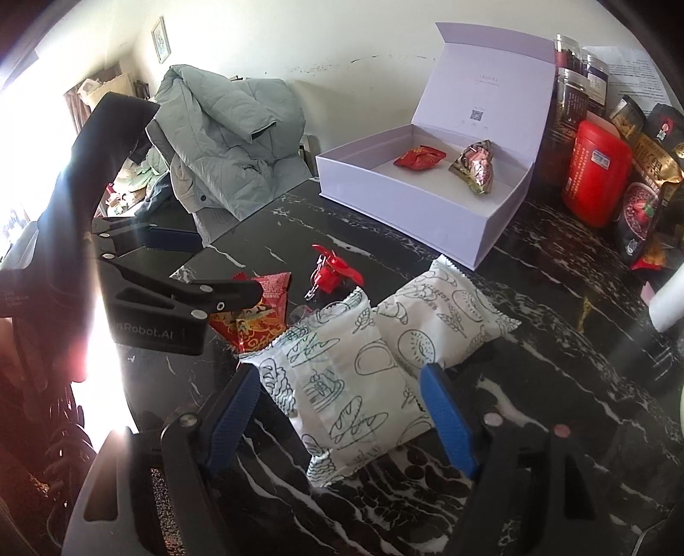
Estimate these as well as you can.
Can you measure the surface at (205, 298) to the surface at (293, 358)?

I'd say 5.6 cm.

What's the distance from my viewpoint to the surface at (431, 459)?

The depth is 13.6 cm.

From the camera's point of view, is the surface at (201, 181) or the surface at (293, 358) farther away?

The more distant is the surface at (201, 181).

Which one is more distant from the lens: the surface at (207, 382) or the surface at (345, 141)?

The surface at (345, 141), by depth.

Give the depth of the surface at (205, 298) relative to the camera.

Around 11.8 cm.

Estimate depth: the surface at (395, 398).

12.7 cm from the camera.

